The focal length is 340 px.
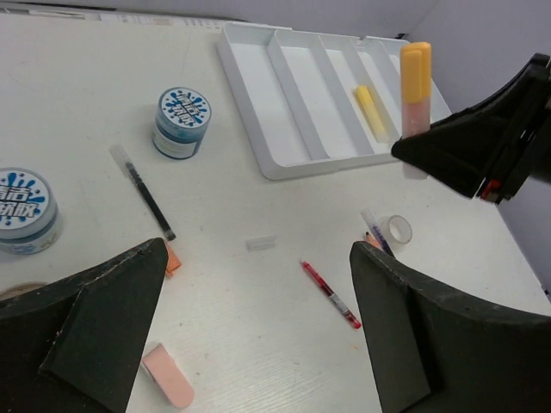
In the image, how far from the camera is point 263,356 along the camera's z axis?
397 millimetres

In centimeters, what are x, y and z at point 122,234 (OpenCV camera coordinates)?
(-17.0, 2.9, 39.0)

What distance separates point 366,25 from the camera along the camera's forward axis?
30.17 inches

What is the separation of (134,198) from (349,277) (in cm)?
31.0

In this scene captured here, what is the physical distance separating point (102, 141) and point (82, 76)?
104 millimetres

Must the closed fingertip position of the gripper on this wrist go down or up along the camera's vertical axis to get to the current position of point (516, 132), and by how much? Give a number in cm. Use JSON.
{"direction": "up", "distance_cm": 7.1}

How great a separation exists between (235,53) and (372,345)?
55.7 centimetres

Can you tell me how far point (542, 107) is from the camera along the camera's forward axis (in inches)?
8.72

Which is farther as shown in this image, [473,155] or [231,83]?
[231,83]

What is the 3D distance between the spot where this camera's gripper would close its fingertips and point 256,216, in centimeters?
31.9

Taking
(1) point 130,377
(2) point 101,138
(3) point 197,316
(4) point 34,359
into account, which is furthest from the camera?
(2) point 101,138

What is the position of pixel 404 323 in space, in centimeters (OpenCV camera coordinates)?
(3.7, 3.1, 9.1)

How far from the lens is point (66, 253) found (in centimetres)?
36.0

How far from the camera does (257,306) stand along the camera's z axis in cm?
41.9

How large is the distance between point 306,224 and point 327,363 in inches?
7.34

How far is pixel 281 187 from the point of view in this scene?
50.3 centimetres

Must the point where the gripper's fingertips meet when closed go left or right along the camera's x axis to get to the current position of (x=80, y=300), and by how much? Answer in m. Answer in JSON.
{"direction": "left", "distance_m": 0.042}

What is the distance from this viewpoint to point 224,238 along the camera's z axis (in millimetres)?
437

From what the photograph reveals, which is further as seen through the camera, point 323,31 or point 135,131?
point 323,31

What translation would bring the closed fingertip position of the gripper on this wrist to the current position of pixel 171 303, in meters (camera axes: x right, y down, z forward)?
(-0.105, 0.089, 0.233)

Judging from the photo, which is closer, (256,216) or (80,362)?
(80,362)

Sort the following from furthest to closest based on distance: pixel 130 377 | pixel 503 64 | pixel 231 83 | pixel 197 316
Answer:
pixel 503 64 > pixel 231 83 > pixel 197 316 > pixel 130 377

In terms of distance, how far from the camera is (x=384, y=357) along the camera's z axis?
0.11 m

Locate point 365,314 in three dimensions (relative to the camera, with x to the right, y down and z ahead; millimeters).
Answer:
(36, 39, 127)

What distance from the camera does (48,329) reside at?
73mm

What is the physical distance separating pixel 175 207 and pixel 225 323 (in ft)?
0.51

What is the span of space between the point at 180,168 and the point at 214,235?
10.2 cm
